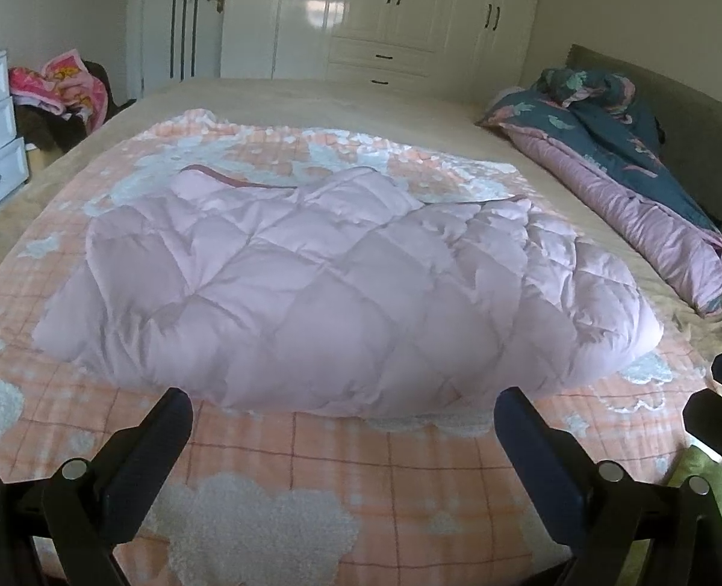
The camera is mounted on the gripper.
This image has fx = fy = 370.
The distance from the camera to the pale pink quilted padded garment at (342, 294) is 10 in.
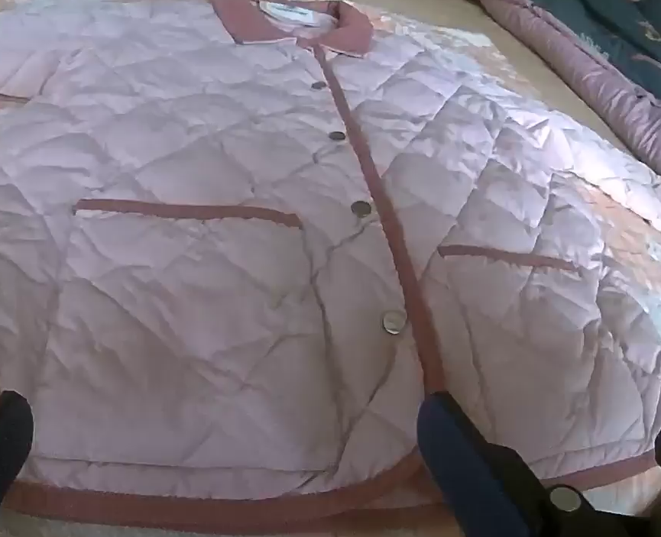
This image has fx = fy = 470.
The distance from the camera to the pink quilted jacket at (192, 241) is 10 in.
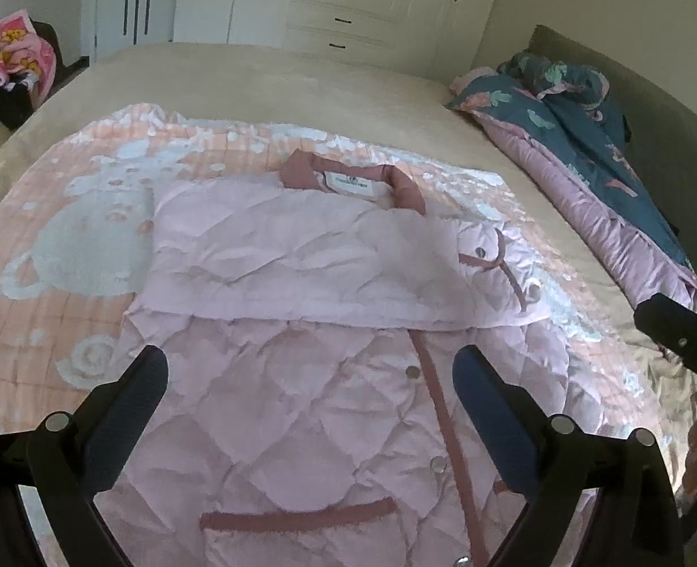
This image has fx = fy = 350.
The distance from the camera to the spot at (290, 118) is 28 in.
